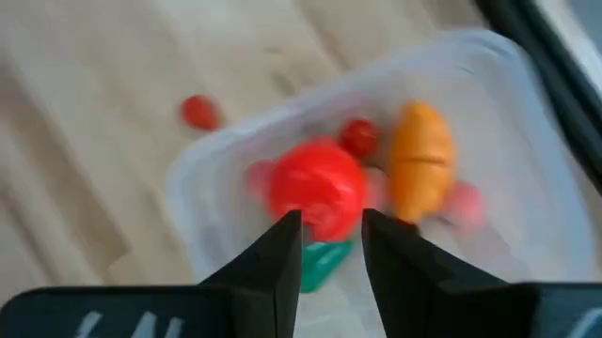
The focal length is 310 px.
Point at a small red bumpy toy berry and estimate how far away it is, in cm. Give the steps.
Position in the image: (199, 109)
Edge pixels: (196, 128), (204, 97)
Size in the image = √((204 - 196)² + (128 - 97)²) = 32 px
True size ≈ 2.3 cm
Distance from the camera = focal length × true size / size in the image = 310 × 2.3 / 32 = 22.3 cm
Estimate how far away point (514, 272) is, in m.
0.21
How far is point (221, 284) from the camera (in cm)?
5.8
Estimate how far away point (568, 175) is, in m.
0.20
